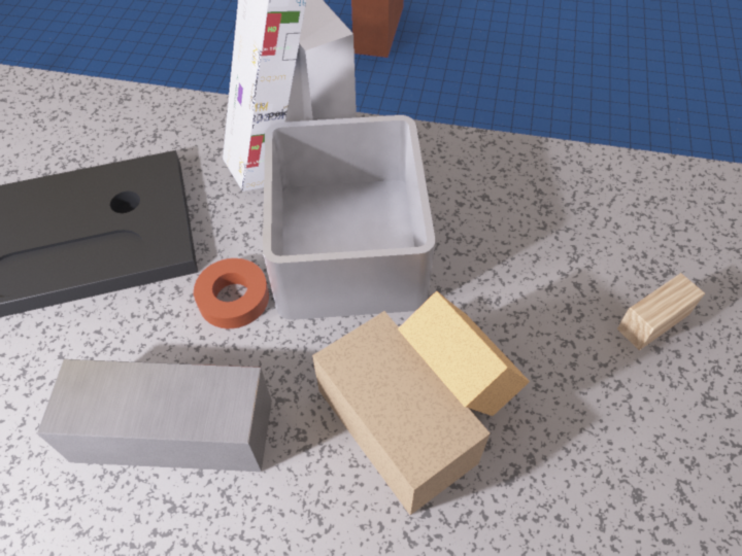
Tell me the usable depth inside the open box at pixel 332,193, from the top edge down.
3.2 inches
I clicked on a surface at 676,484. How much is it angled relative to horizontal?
0 deg
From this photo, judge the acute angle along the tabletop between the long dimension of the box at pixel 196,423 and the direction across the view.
3 deg
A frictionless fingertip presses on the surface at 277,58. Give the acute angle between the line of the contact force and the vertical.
90 deg
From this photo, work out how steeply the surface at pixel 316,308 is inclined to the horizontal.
90 deg
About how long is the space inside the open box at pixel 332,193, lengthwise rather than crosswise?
5.9 inches
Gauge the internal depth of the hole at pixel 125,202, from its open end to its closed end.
0.7 inches
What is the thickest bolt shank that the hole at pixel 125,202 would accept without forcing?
1.2 inches
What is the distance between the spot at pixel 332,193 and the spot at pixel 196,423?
11.4 inches
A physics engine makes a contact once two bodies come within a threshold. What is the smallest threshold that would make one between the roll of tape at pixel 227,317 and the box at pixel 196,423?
2.7 inches
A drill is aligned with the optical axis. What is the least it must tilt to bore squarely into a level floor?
35 deg
